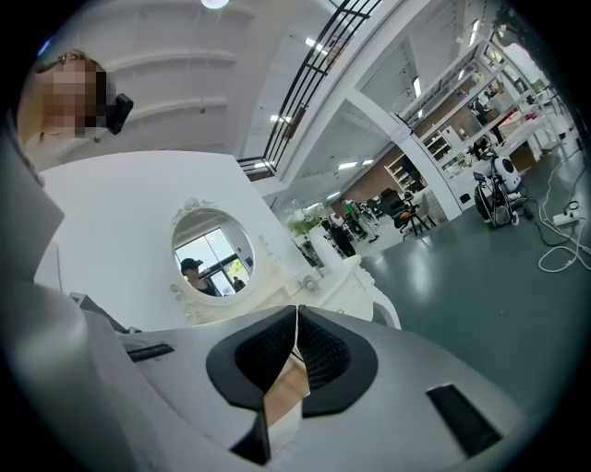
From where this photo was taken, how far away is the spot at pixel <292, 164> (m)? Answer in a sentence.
The camera is separated from the spot at pixel <292, 164> by 2.91m.
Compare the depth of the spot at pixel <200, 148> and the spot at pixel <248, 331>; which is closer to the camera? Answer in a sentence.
The spot at pixel <200, 148> and the spot at pixel <248, 331> differ in depth, and the closer of them is the spot at pixel <248, 331>.
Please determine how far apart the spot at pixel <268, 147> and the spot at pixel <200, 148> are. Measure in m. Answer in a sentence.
Between the spot at pixel <268, 147> and the spot at pixel <200, 148>, the distance is 2.36m.
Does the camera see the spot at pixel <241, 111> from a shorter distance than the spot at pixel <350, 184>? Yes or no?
Yes.
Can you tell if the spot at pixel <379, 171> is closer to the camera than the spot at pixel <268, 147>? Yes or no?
No.
